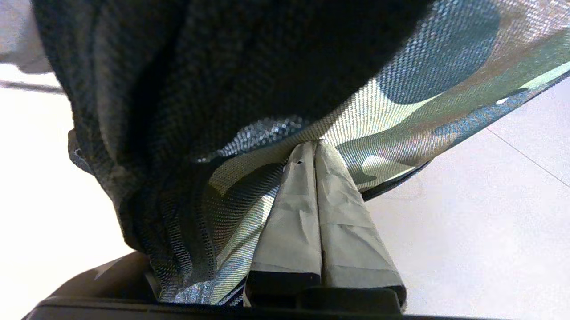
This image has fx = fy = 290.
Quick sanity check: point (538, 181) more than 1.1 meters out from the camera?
No.
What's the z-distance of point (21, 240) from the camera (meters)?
0.261 meters.
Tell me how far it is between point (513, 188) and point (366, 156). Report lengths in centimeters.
58.1 centimeters.
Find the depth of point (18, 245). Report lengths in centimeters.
26.2 centimeters.
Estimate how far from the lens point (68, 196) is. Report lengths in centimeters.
26.0 centimeters.
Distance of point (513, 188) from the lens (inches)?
23.2 inches.
